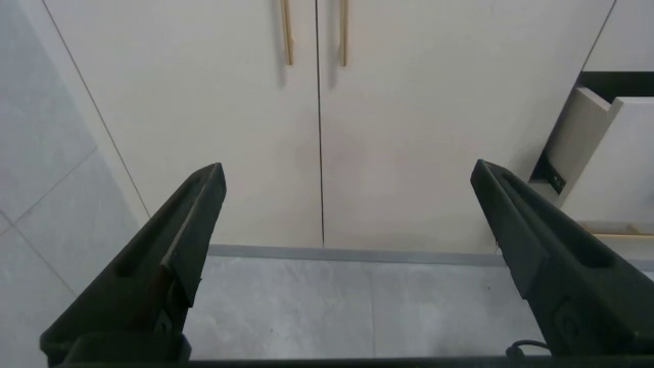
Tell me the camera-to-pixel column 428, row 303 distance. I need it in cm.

80

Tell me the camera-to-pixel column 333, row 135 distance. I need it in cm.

61

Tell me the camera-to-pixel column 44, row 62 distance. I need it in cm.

52

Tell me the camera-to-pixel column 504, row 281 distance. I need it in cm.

84

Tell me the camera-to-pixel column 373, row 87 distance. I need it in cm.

54

